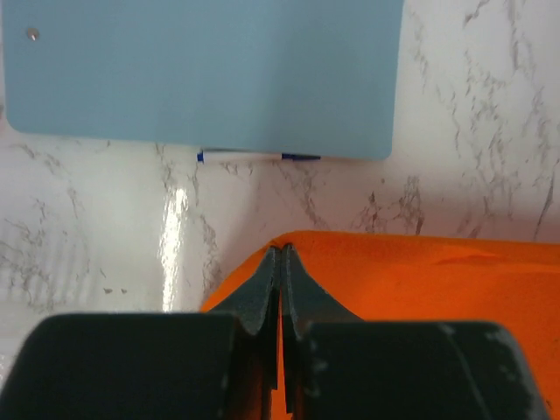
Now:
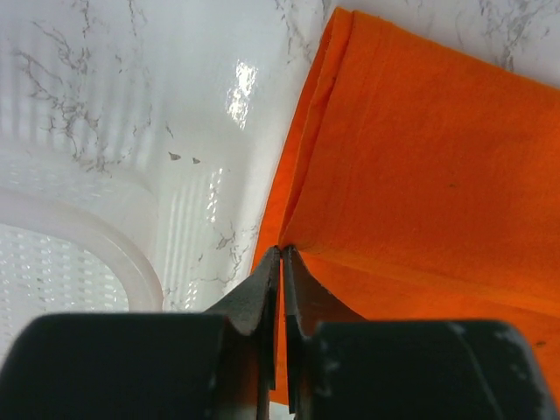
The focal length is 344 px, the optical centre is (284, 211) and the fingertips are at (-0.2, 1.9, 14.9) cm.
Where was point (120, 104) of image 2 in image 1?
[66, 262]
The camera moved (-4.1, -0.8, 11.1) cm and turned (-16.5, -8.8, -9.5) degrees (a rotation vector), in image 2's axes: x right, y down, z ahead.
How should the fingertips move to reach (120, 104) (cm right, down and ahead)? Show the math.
In image 1: (66, 262)
Lens distortion: small, but there's too little parallax to triangulate reliably
Estimated depth ≈ 20.0 cm
Right of the camera ≈ -9.7 cm
Down from the camera ≈ -6.3 cm
Offset = (right, down, depth) − fingertips = (-9.7, -6.3, 20.0) − (-0.2, 1.9, 14.9) = (-9.5, -8.2, 5.1) cm
Between the fingers? no
